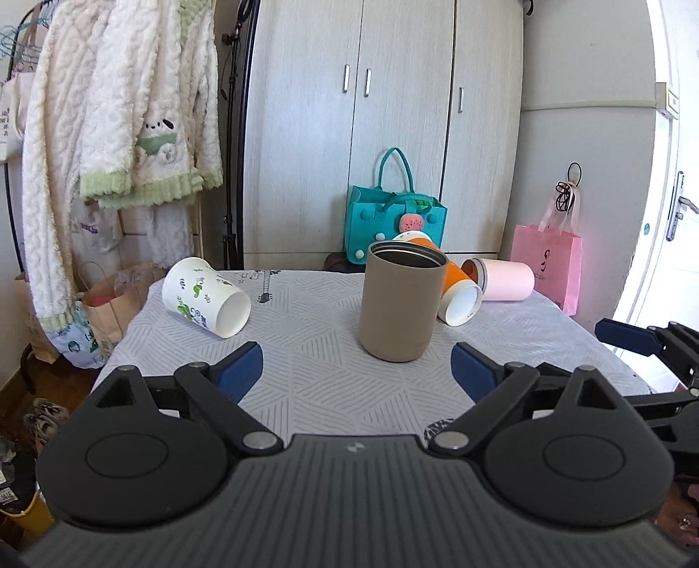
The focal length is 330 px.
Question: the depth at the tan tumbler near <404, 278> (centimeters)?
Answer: About 27.3 cm from the camera.

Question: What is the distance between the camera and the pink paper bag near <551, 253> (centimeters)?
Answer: Roughly 93.7 cm from the viewpoint.

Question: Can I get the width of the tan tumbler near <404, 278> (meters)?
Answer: 0.071 m, roughly.

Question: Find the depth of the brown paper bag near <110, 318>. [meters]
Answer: The camera is 0.760 m from the brown paper bag near <110, 318>.

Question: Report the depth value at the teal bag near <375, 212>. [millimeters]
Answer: I'd estimate 913 mm.

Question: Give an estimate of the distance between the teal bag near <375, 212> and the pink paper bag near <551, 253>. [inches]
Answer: Looks like 23.9 in.

